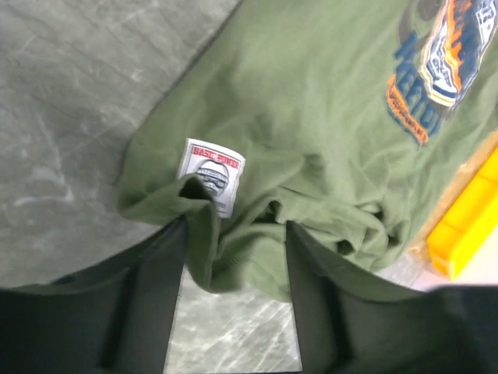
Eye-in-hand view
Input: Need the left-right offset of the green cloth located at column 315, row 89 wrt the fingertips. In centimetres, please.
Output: Right by 5.2 cm
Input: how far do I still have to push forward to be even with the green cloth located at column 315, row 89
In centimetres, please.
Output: About 10.8 cm
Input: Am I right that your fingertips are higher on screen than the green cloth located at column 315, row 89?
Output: No
